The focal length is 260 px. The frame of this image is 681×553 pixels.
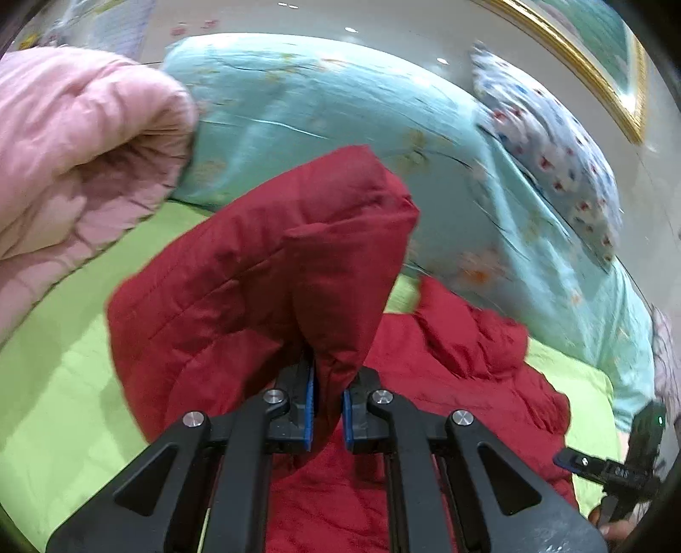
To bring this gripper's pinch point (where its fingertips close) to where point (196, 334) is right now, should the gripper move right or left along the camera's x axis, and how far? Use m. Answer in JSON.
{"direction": "left", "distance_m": 0.055}

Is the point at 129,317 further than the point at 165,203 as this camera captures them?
No

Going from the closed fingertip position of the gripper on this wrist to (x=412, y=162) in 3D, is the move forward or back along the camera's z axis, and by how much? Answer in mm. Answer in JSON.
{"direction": "forward", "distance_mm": 204}

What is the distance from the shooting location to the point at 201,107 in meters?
0.33

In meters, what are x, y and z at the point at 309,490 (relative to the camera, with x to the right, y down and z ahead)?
(-0.016, 0.185, 0.172)

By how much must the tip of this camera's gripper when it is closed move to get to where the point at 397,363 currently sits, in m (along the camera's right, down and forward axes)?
(0.087, 0.071, 0.175)

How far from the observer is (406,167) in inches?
13.39

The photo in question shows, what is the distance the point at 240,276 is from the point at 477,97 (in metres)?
0.47

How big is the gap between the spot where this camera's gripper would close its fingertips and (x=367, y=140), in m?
0.31

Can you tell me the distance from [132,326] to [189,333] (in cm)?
3.5

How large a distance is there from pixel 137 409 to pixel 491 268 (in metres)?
0.49

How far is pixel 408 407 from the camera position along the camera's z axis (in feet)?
0.23

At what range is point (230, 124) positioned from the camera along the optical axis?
338mm

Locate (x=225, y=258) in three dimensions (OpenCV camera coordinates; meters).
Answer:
(-0.040, -0.007, 0.096)

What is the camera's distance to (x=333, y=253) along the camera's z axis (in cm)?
8.0

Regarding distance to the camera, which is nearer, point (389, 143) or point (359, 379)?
point (359, 379)

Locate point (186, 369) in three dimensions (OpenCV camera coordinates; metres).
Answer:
(-0.062, 0.040, 0.098)

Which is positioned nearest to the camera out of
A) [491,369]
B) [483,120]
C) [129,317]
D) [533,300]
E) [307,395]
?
[307,395]

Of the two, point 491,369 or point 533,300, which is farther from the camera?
point 533,300

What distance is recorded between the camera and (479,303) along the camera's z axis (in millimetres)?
439

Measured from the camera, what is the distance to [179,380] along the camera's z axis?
9.6 centimetres

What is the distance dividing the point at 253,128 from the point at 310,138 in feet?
0.30

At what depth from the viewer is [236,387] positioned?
0.10 metres

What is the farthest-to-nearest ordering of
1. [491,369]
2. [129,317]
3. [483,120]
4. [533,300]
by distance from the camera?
[533,300] > [491,369] > [483,120] > [129,317]

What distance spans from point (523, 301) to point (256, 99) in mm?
588

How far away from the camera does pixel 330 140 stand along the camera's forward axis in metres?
0.34

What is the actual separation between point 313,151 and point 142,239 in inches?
12.16
